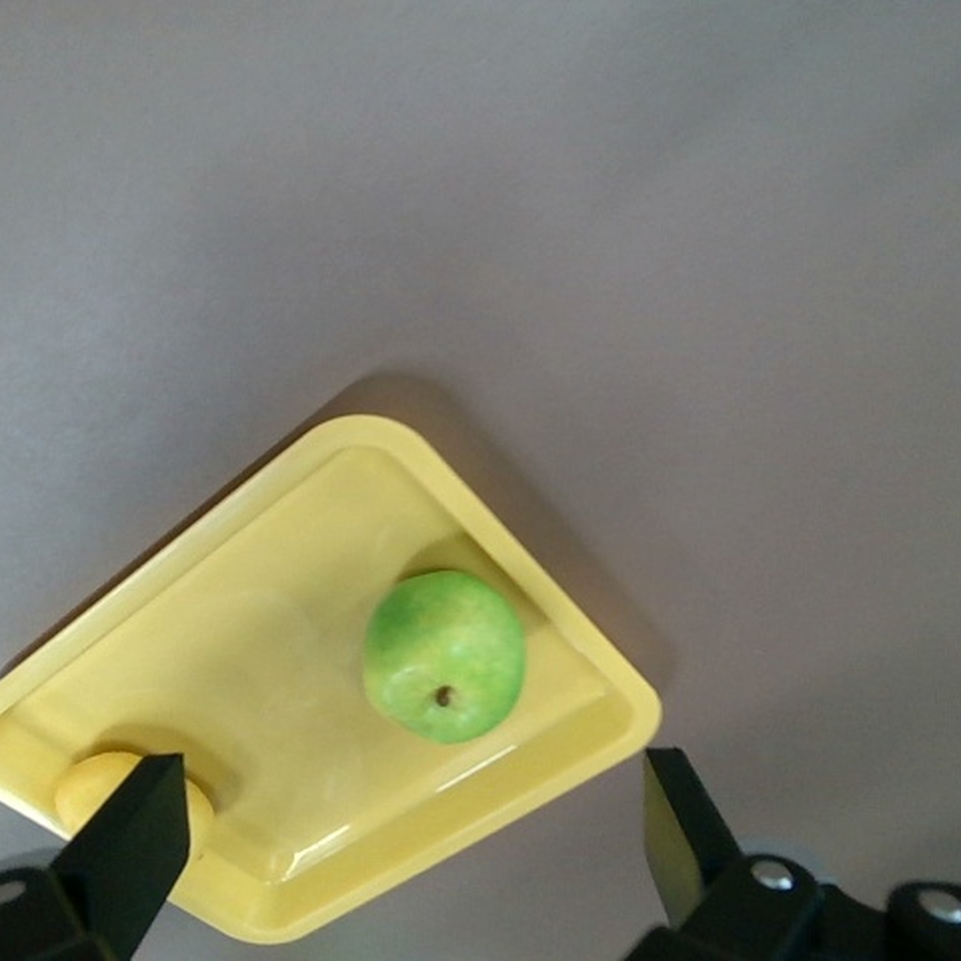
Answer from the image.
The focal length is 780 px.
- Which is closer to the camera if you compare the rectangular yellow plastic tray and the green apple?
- The green apple.
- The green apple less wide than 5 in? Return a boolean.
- True
